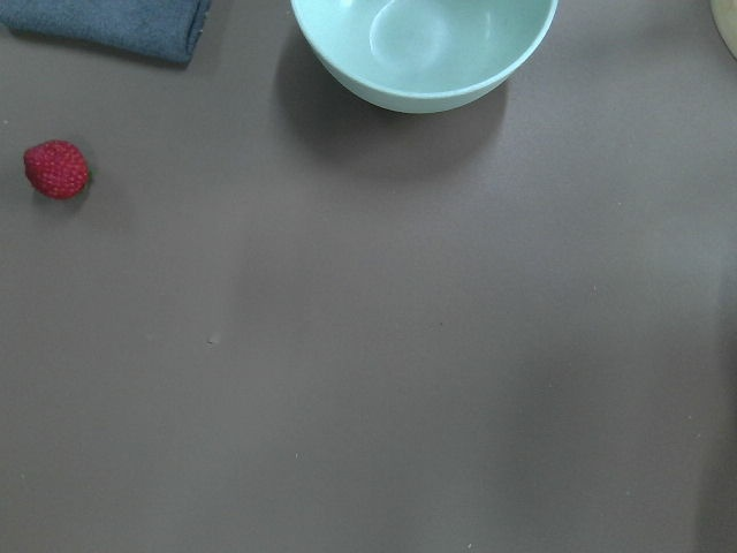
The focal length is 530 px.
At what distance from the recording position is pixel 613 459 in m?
0.280

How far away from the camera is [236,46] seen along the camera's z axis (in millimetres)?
320

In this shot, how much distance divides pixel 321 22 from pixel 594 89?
0.163m

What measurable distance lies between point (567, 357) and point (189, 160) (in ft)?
0.787

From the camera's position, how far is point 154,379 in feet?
0.946

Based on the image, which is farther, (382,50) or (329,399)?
(382,50)

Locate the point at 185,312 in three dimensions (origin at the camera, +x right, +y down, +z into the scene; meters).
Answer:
(-0.102, 0.021, 0.294)

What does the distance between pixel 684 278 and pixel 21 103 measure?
397 millimetres

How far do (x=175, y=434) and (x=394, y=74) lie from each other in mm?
235

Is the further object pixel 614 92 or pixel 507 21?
pixel 614 92

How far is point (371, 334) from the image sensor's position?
0.957 ft

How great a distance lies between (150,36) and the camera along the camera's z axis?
12.10 inches

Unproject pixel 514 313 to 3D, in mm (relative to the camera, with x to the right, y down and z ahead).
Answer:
(79, 22, 293)

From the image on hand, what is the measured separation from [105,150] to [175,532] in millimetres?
216

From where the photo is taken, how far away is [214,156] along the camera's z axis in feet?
1.014

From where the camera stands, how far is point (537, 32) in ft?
0.845

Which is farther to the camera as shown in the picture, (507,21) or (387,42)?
(387,42)

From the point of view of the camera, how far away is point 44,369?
0.950ft

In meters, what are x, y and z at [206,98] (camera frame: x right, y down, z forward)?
(-0.097, -0.104, 0.315)

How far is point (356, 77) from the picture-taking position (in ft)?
0.837

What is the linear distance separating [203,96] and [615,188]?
0.246 metres
